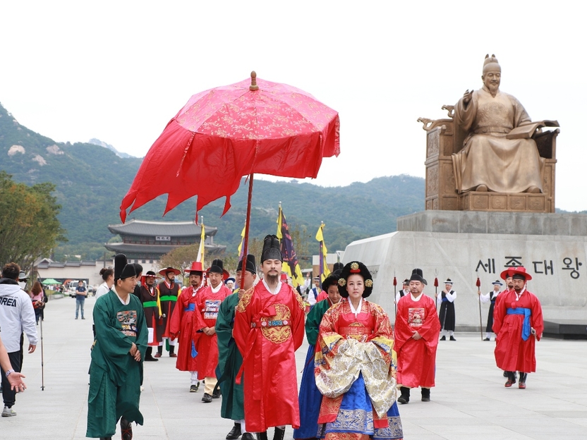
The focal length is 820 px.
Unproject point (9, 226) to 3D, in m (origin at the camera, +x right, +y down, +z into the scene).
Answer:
(-12.21, 0.29, 35.47)

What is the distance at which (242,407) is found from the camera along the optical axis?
6.58 meters

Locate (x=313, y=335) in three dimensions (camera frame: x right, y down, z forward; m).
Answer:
(0.17, 0.97, 6.93)

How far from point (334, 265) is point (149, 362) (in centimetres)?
664

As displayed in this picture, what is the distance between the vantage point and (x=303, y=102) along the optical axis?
5.93 meters

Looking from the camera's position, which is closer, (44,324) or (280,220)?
(280,220)

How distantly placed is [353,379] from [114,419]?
1.82m

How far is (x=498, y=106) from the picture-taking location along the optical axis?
2044cm

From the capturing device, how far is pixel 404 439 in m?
6.84

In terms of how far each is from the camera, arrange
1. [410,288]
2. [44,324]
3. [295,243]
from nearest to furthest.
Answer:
[410,288] < [44,324] < [295,243]

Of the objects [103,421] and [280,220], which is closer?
[103,421]

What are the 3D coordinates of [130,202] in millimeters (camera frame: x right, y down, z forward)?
(-1115, -118, 5650)

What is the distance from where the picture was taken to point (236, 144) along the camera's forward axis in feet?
18.5

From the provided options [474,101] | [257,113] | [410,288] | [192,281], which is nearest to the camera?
[257,113]

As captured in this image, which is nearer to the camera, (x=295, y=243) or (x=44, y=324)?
(x=44, y=324)

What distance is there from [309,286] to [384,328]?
2209 centimetres

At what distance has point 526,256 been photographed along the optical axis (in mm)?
19904

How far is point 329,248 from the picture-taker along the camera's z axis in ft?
250

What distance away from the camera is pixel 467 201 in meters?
20.1

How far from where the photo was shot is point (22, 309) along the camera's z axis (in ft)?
26.1

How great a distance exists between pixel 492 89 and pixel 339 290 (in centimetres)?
1523

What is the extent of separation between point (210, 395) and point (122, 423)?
9.12 ft

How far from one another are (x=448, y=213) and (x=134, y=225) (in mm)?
62933
